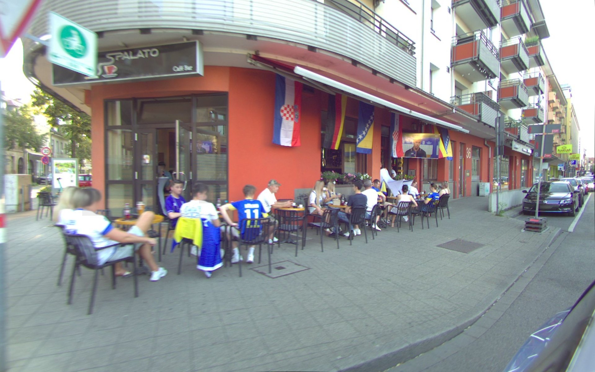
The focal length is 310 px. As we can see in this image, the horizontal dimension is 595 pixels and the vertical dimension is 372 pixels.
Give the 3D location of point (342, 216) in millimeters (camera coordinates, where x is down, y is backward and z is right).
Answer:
(739, -6856, 1102)

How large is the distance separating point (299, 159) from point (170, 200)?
3568 millimetres

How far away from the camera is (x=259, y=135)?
7.28 m

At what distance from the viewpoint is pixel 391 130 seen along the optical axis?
10.7m

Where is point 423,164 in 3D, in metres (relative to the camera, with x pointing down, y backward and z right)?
(-0.73, -12.82, 5.42)

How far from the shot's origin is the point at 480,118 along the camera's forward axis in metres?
14.5

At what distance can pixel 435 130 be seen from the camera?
13.3 meters

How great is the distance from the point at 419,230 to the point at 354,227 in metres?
2.26

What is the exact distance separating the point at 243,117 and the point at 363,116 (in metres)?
4.01

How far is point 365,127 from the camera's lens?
938 centimetres

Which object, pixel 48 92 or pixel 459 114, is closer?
pixel 48 92

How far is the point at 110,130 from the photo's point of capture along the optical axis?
796 cm

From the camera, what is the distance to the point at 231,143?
7092 mm

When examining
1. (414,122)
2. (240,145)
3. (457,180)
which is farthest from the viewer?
(457,180)

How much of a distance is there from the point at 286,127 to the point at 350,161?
3.73 meters

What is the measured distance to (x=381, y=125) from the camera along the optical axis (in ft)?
35.4

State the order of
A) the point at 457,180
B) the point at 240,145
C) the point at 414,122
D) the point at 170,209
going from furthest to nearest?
the point at 457,180
the point at 414,122
the point at 240,145
the point at 170,209

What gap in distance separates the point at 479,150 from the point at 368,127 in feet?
46.8

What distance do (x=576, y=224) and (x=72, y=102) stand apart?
17763mm

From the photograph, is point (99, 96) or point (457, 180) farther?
point (457, 180)

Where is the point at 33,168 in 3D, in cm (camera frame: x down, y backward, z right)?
(-224, -4952, -4185)

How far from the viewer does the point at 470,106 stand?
574 inches

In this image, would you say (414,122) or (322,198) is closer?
(322,198)
